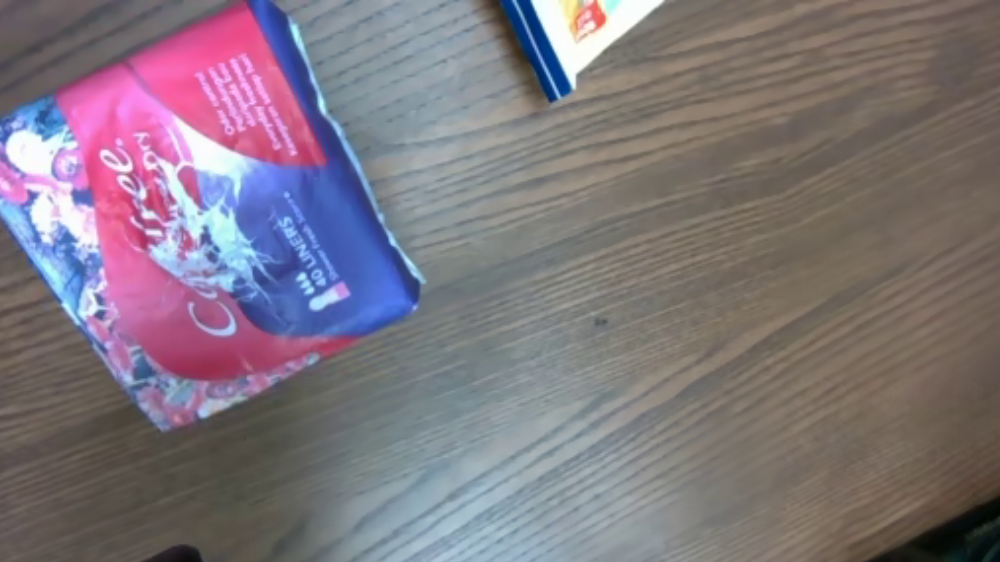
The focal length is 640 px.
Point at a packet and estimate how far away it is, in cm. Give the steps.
Position in the image: (172, 186)
Edge pixels: (114, 66), (273, 383)
Size in pixels = √((273 - 114)² + (383 - 66)²) = 355 px
Real size ≈ 12.6 cm
Depth = focal length · real size / size in pixels = 640 · 12.6 / 355 = 22.7 cm
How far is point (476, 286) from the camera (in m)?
0.329
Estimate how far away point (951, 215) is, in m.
0.393
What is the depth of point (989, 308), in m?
0.420
